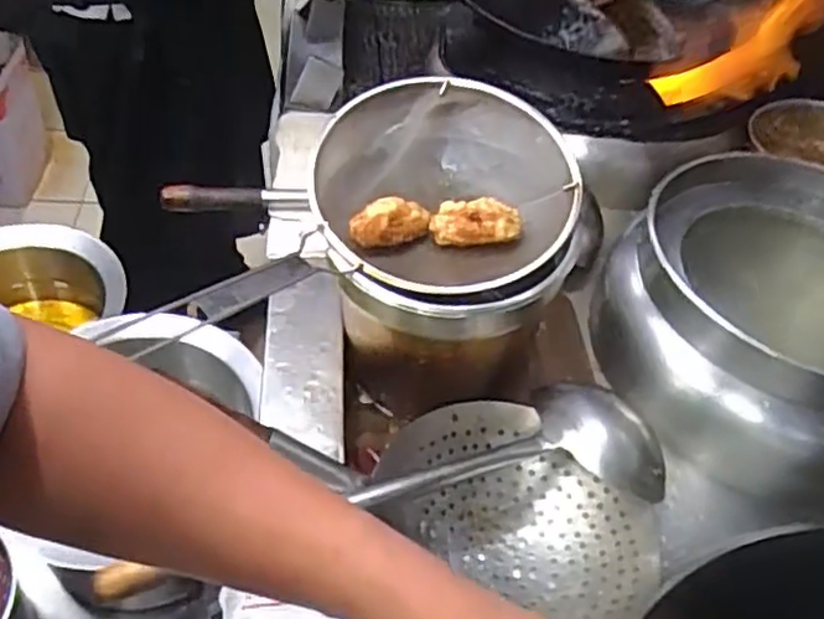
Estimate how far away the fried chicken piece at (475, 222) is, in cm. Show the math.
Endpoints: (428, 227), (521, 218)
Physical span ~ 8.2 cm
Apparent span = sqrt((521 - 428)**2 + (227 - 218)**2) = 93 px
Focal length ~ 780 px
Depth = focal length * physical span / apparent span = 780 * 8.2 / 93 = 68.8 cm
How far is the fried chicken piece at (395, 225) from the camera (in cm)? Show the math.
Endpoints: (348, 222), (430, 222)
Physical span ~ 7.0 cm
Apparent span = 430 - 348 = 82 px
Depth = focal length * physical span / apparent span = 780 * 7.0 / 82 = 66.6 cm
